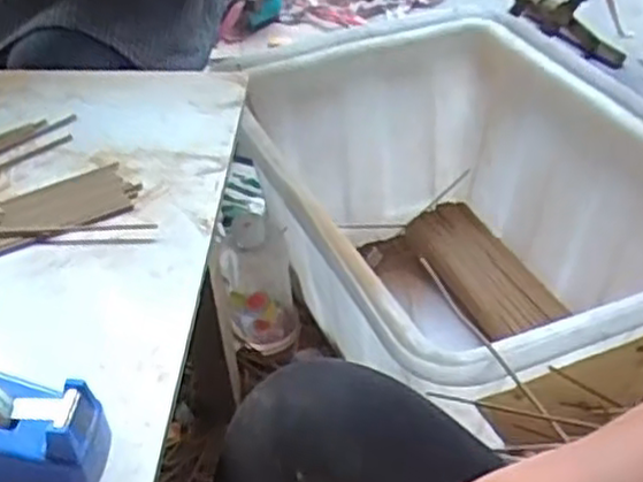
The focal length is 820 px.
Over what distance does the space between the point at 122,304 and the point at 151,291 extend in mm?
22

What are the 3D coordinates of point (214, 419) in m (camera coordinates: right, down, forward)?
(-0.131, 0.217, 0.986)

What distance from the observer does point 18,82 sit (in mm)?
795

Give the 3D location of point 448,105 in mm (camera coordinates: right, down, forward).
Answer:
(170, -183, 1133)

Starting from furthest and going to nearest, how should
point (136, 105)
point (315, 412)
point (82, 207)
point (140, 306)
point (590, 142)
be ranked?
point (590, 142)
point (136, 105)
point (82, 207)
point (140, 306)
point (315, 412)

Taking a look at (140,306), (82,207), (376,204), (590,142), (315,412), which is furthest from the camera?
(376,204)

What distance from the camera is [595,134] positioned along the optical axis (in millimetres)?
1018

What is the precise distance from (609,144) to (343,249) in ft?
1.40

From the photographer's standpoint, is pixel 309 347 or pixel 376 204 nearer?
pixel 309 347

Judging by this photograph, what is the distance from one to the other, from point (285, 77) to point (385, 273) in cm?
31.7

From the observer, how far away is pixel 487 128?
107.7 centimetres

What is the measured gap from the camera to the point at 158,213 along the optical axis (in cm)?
62.3

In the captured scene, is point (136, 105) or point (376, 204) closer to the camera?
point (136, 105)

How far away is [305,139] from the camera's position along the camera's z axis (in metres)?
1.12

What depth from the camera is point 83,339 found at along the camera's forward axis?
53.5 cm

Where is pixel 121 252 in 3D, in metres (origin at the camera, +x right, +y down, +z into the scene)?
(-0.146, 0.009, 0.592)

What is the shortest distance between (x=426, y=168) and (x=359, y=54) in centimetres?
19.4

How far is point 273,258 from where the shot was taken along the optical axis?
3.407ft

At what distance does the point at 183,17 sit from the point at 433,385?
0.61 m

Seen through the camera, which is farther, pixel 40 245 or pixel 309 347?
pixel 309 347

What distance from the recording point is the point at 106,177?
0.66 meters

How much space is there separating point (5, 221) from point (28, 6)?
15.82 inches

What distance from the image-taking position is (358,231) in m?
1.17
